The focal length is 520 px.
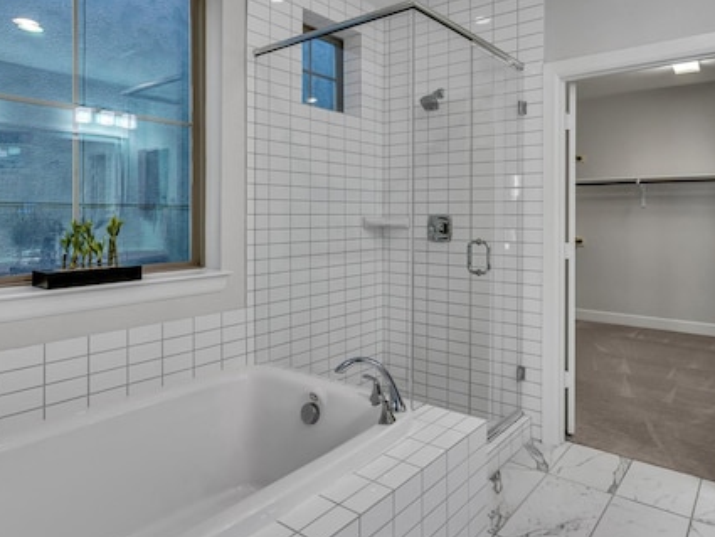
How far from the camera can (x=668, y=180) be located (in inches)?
198

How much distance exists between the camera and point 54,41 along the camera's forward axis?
2.05 m

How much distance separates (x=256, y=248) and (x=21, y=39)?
4.15ft

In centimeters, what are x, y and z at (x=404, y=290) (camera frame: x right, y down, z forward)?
(24, 11, 262)

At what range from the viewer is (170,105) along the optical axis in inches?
96.4

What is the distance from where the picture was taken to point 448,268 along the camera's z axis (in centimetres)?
252

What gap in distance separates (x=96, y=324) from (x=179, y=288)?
1.18 feet

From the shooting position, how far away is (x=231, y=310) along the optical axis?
257 centimetres

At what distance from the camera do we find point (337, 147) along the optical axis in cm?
272

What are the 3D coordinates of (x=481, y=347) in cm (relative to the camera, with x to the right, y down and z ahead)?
(66, 41, 271)

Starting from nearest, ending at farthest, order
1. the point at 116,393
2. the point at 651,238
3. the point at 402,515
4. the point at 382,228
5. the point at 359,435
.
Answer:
the point at 402,515 < the point at 359,435 < the point at 116,393 < the point at 382,228 < the point at 651,238

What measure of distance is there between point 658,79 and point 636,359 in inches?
103

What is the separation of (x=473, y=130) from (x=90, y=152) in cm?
175

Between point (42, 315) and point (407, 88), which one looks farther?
point (407, 88)

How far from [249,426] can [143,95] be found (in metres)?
1.54

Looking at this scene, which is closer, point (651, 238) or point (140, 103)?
point (140, 103)

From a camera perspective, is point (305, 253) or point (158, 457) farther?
point (305, 253)

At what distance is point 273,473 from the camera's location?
2.23m

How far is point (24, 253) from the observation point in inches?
79.4

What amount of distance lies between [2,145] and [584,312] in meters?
5.62

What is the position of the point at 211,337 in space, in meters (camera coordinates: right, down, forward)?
(-0.68, 0.32, 2.49)

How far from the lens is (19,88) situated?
1.97 metres

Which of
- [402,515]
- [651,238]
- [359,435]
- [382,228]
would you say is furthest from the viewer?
[651,238]
